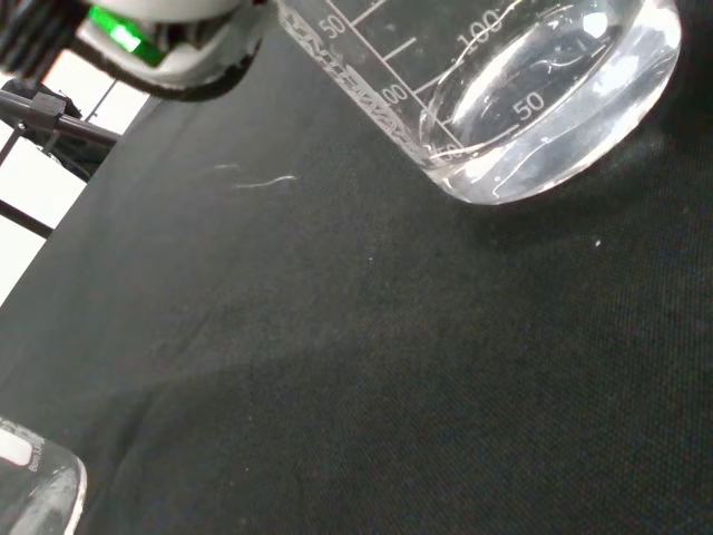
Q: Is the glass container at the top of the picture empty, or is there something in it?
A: It has some clear liquid in it.
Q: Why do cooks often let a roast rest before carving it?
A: Resting helps the meat hold on to its juices when it is cut.
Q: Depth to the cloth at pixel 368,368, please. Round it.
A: 15cm.
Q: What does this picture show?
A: A clear glass beaker with a little clear liquid sits over a black cloth, with part of another clear container at the lower left and some robot hardware at the upper left.
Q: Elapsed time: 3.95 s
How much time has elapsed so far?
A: 3.95 seconds
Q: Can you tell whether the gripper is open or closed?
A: No, the gripper's fingers can't be seen clearly enough to tell.
